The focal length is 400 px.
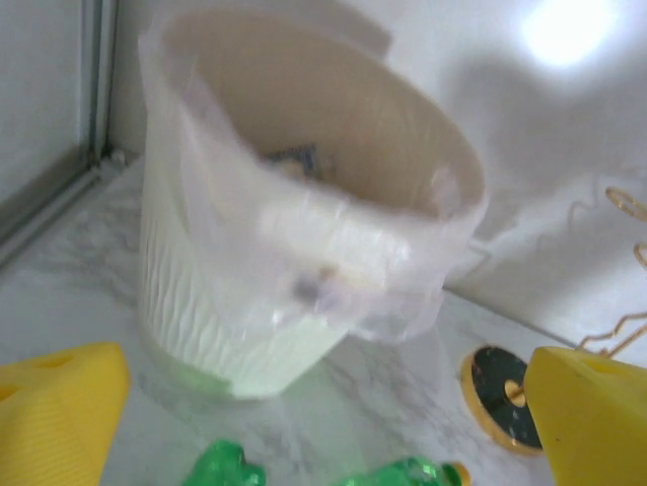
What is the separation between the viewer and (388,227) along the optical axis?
0.208 metres

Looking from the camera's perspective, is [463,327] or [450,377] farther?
[463,327]

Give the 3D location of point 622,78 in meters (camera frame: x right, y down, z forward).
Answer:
(0.335, -0.184, 0.442)

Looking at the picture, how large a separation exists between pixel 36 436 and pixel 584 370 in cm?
10.2

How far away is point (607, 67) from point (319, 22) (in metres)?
0.327

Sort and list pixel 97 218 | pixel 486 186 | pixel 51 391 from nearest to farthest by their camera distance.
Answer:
pixel 51 391, pixel 486 186, pixel 97 218

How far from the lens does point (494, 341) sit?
0.654m

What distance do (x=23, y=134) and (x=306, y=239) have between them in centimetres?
43.3

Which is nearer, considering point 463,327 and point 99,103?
point 99,103

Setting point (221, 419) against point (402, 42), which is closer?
point (221, 419)

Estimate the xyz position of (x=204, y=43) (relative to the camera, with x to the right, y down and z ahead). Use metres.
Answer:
(-0.097, -0.162, 0.319)

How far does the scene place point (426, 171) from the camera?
37.8cm

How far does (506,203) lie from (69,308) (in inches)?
22.37

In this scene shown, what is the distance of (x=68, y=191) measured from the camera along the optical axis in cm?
50.6

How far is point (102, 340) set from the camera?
403 mm

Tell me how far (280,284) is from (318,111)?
249mm

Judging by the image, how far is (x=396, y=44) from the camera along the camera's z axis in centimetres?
45.8

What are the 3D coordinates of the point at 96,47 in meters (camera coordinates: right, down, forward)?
(-0.287, -0.248, 0.496)

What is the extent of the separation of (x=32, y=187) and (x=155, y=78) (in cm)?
39.5

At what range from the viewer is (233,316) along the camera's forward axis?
284 mm

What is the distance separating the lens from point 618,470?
0.222ft

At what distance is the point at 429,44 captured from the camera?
0.452 m

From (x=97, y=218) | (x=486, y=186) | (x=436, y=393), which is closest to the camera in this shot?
(x=486, y=186)
